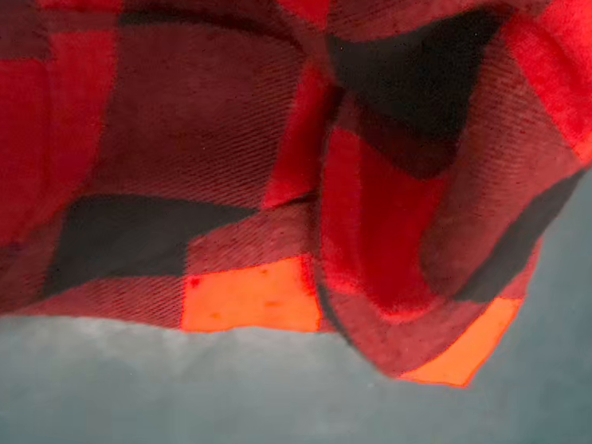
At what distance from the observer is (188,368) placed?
0.16 metres

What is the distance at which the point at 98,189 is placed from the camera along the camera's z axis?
128mm

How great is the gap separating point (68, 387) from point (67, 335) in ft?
0.04

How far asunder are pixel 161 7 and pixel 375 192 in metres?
0.06

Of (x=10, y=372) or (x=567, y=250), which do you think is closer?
(x=10, y=372)

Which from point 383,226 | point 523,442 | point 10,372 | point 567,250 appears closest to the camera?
point 383,226

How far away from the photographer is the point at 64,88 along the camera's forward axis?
0.12m

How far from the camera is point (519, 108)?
0.274 feet

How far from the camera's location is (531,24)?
8.0 centimetres

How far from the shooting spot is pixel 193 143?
0.13m

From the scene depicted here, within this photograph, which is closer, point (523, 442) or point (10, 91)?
point (10, 91)

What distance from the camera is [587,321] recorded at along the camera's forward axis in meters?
0.19

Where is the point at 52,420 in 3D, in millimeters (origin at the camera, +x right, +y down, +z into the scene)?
(-58, 46, 155)

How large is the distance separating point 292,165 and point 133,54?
4.0cm

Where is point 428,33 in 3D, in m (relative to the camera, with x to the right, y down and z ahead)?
(0.024, -0.032, 0.093)

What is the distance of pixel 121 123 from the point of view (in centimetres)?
12.5

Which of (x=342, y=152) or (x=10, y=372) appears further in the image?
(x=10, y=372)

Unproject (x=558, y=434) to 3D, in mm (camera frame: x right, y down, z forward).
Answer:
(110, 83, 210)

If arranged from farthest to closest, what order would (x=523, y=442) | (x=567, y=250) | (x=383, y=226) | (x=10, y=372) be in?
(x=523, y=442), (x=567, y=250), (x=10, y=372), (x=383, y=226)

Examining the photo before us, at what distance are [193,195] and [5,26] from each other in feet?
0.15

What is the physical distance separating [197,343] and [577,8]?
0.403 feet

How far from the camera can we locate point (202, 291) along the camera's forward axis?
0.455 ft

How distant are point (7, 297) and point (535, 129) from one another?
0.12m
